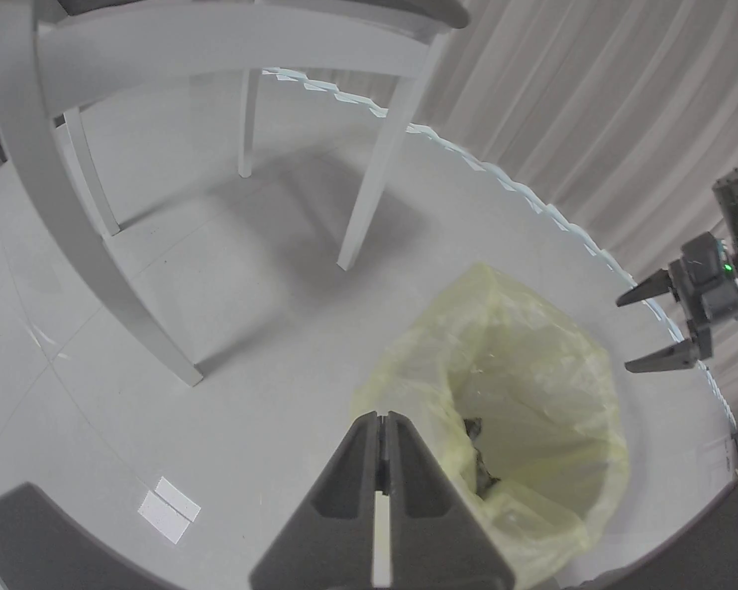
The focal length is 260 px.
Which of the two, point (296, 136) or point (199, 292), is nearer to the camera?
point (199, 292)

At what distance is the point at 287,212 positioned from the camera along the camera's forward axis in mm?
553

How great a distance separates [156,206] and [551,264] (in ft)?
3.896

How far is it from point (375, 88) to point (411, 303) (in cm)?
120.9

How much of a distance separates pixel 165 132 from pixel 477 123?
1.249m

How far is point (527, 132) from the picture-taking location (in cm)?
92.0

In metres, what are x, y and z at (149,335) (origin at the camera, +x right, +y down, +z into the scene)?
(-0.200, 0.039, 0.192)

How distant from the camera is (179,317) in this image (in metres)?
0.361

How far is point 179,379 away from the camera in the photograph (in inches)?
12.41

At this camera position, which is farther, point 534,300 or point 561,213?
point 561,213

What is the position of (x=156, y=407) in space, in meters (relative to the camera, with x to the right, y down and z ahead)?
(-0.297, 0.160, 0.283)

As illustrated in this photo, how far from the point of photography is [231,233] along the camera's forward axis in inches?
18.84

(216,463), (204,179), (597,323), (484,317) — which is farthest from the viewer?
(597,323)

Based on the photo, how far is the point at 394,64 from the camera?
0.628ft

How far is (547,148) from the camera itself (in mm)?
910

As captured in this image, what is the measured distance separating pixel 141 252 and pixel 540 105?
1456 millimetres

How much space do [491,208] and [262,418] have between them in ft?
3.180

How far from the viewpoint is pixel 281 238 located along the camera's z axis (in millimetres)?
508

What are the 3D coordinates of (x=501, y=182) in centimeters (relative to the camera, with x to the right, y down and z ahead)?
(64.0, -54.1, 109.6)

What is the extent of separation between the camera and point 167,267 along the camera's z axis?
396 millimetres

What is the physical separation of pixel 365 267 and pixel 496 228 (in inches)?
21.52

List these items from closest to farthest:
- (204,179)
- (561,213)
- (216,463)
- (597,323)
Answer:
(216,463), (204,179), (597,323), (561,213)

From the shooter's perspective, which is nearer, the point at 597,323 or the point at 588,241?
the point at 597,323
